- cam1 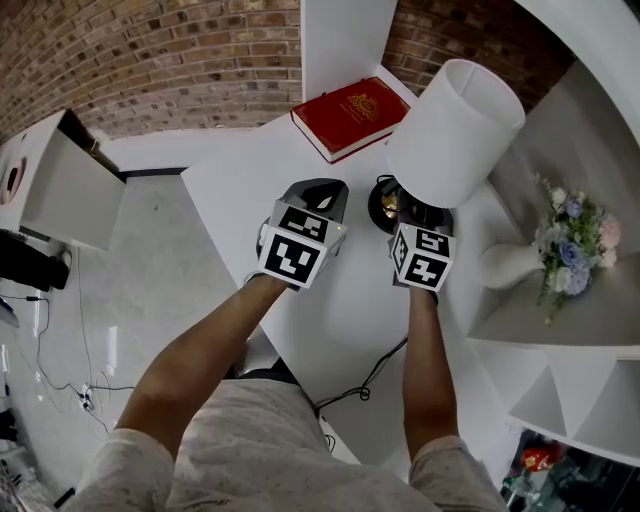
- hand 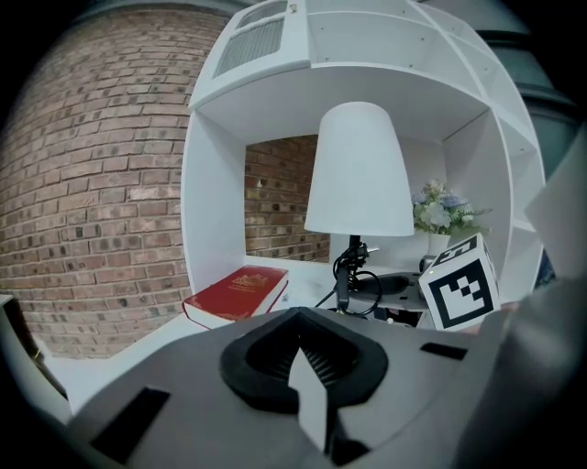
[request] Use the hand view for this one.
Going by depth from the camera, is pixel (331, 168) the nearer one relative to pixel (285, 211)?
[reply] Yes
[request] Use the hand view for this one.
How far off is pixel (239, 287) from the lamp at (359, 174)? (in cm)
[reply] 35.1 centimeters
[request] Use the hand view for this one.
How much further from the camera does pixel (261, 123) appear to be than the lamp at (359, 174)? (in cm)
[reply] 19.0 centimeters
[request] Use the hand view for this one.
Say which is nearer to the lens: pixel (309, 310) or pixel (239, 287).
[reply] Pixel (309, 310)
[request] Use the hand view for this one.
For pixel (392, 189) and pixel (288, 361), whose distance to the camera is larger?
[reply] Pixel (392, 189)
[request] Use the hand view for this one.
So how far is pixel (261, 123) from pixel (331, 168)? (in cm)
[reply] 32.8 centimeters
